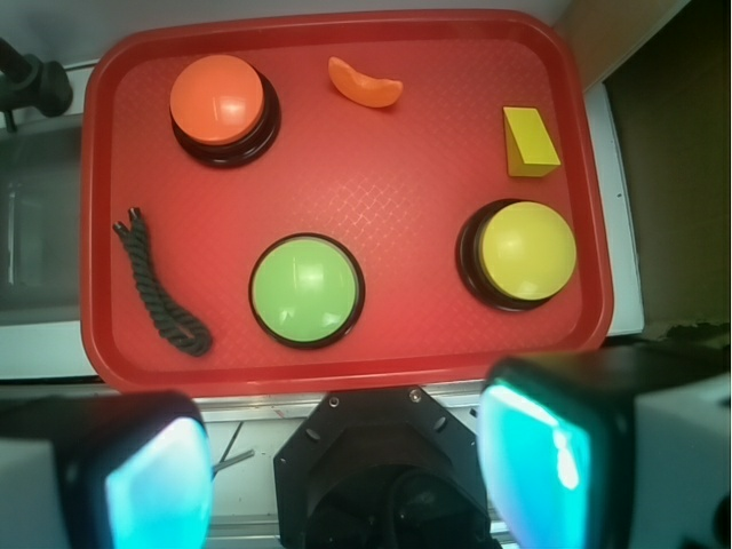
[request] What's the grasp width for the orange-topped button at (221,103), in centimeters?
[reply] It's about 6.8 centimeters across.
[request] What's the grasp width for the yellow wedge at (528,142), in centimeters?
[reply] It's about 3.6 centimeters across.
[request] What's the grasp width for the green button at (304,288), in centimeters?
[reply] It's about 7.9 centimeters across.
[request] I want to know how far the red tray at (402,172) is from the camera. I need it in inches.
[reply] Looks like 11.6 inches.
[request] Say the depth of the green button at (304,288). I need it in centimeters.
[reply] The camera is 25.8 centimeters from the green button at (304,288).
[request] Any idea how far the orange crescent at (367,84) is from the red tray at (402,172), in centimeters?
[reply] It's about 7.1 centimeters.
